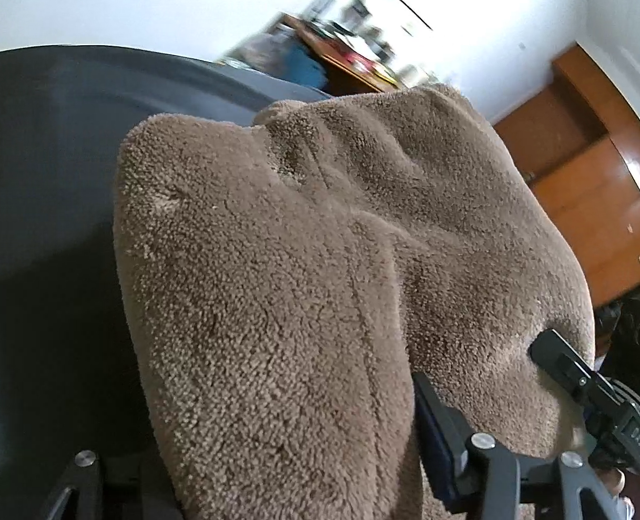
Operator: Distance of the spot at pixel column 557, row 217 from the lens?
Robot: around 280 cm
Operator: Compare the spot at pixel column 575, row 235 with the spot at pixel column 79, row 152: which one is closer to the camera?
Robot: the spot at pixel column 79, row 152
Operator: Based on this photo, what's the distance between the spot at pixel column 557, row 217 and the spot at pixel column 408, row 219?
Robot: around 372 cm
Operator: Is the spot at pixel column 408, row 219 out past 20 cm from the camera? True or false?
Robot: false
Operator: i need the depth for the spot at pixel column 583, row 193
Robot: around 256 cm
Operator: 7.3 cm: is the spot at pixel column 338, row 257 farther than that from the camera? True or false?
Robot: true
Operator: Give the depth of the spot at pixel column 432, row 63 relative to the camera.
Robot: around 214 cm
